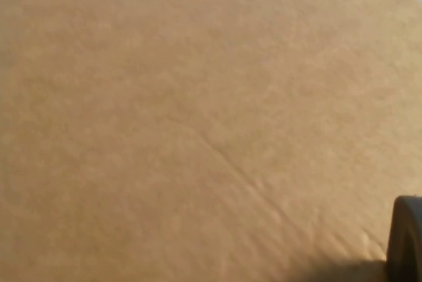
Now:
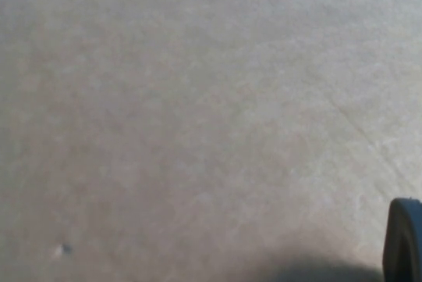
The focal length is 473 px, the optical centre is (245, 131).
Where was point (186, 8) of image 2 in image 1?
[26, 54]
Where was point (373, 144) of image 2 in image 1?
[254, 184]
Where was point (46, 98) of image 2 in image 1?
out of view
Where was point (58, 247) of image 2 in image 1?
out of view
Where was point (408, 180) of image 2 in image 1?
[296, 223]
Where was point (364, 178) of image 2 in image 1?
[236, 231]
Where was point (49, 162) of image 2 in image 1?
out of view
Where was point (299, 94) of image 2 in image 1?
[163, 136]
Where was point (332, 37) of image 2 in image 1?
[217, 62]
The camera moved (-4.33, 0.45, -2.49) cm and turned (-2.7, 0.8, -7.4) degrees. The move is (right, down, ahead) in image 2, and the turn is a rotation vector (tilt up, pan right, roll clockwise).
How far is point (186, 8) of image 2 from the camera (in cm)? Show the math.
Same point in image 1: (26, 54)
Lens distortion: small
Without the rotation = (26, 54) rotated by (2.7, -0.8, 7.4) degrees = (29, 2)
Disparity in x = 29 - 186 = -157 px
Pixels from centre = 29 - 245 = -216 px
Depth = (focal length × move right - pixels from centre × move ahead) / disparity = (473 × (-4.33) - (-216) × (-2.49)) / (-157) = (-2048.09 - 537.84) / (-157) = -2585.93 / (-157) = 16.5 cm
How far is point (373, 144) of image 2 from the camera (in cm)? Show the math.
Same point in image 1: (254, 184)
Lens distortion: small
Without the rotation = (254, 184) rotated by (2.7, -0.8, 7.4) degrees = (242, 162)
Disparity in x = 242 - 373 = -131 px
Pixels from centre = 242 - 245 = -3 px
Depth = (focal length × move right - pixels from centre × move ahead) / disparity = (473 × (-4.33) - (-3) × (-2.49)) / (-131) = (-2048.09 - 7.47) / (-131) = -2055.56 / (-131) = 15.7 cm
